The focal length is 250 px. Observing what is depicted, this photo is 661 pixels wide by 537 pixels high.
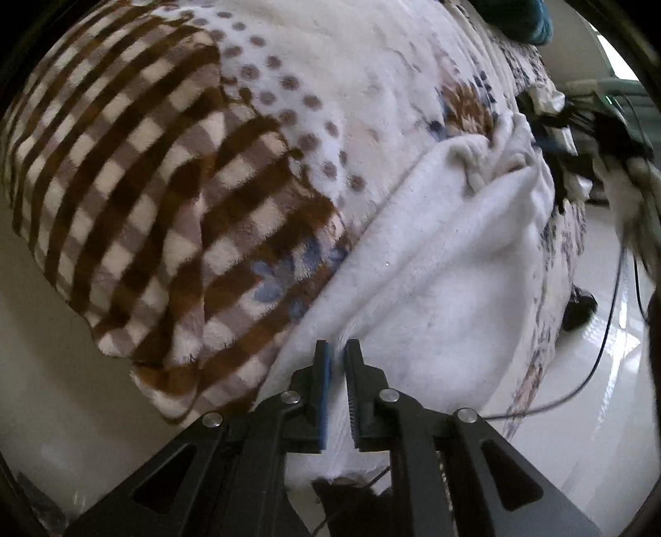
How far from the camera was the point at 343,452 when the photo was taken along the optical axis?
13.3 cm

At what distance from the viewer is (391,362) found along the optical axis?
15.6 cm

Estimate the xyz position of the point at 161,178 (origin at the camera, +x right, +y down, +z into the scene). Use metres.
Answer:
(-0.078, -0.046, 0.089)

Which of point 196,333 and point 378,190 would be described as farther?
point 378,190

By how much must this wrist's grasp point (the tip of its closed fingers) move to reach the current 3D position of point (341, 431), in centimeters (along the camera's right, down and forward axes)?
(0.6, 5.7, 0.3)

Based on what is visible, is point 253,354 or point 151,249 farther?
point 253,354

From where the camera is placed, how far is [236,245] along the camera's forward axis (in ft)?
0.373

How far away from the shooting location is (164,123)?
83 mm

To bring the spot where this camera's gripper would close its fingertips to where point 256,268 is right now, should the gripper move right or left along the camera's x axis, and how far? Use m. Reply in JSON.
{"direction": "left", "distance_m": 0.037}

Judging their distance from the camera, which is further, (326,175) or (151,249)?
(326,175)

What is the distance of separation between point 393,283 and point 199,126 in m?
0.136

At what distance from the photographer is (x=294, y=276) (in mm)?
130

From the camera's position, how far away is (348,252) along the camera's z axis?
0.473 ft

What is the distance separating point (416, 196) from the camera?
162 mm

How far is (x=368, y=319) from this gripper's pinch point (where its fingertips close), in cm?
2.4

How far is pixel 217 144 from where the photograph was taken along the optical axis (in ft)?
0.325

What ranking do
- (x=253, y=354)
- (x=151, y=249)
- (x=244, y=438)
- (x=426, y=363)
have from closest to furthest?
1. (x=244, y=438)
2. (x=151, y=249)
3. (x=253, y=354)
4. (x=426, y=363)

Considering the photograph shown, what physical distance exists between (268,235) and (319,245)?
28 millimetres

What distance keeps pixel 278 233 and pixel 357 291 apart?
5.3 cm

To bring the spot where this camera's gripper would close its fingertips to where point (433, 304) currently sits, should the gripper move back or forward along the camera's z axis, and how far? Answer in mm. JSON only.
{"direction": "forward", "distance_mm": 37}

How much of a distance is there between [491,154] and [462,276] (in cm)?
14.4

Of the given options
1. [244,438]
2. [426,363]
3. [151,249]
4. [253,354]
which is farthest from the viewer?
[426,363]

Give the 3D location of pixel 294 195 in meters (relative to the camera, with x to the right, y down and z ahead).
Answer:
(-0.020, -0.043, 0.124)

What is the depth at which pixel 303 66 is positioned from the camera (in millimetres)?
111

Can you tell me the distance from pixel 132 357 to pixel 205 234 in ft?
0.246

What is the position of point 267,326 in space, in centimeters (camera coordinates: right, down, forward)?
(-3.4, 2.5, 12.7)

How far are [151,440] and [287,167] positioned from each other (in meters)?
0.180
